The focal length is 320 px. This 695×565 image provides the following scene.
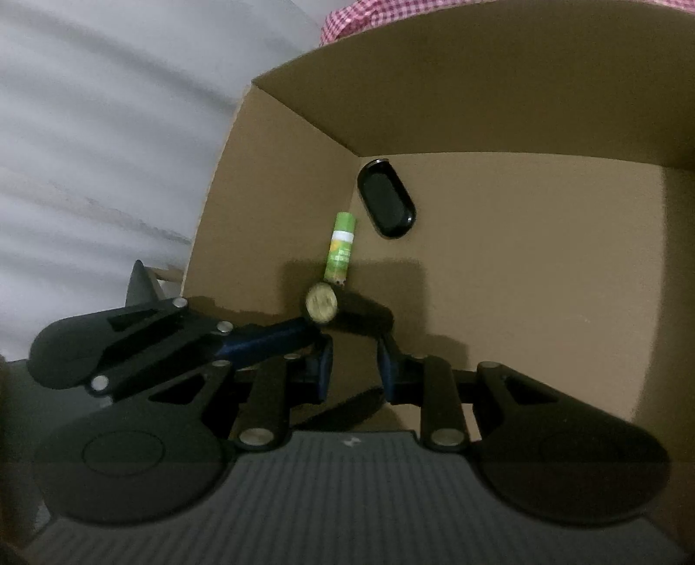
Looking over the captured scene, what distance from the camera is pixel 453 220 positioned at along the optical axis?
0.714 ft

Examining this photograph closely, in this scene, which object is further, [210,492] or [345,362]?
[345,362]

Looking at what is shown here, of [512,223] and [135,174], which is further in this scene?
[135,174]

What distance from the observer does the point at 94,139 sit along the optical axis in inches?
27.68

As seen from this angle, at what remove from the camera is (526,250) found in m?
0.182

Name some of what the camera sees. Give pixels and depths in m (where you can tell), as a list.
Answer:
- white curtain [107,130]: 0.727 m
- black cylinder [321,302]
- black key fob [386,204]
- green tube [341,248]: 0.265 m
- open cardboard box [478,86]

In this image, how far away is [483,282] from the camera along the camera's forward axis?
0.197 meters

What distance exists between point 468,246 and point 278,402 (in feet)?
0.570

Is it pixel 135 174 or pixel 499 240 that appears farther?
pixel 135 174

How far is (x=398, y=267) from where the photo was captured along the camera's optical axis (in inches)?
9.44

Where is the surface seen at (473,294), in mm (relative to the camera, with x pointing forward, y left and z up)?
(200, -78, -14)

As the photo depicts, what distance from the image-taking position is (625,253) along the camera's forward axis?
0.139m

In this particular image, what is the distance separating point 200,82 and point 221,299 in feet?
3.461

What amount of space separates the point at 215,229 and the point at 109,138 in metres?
0.944

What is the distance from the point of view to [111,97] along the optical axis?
69.1cm

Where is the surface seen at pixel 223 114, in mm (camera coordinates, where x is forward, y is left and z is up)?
(1015, 472, 575)

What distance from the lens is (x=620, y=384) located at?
12.6 centimetres

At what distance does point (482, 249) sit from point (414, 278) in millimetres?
54
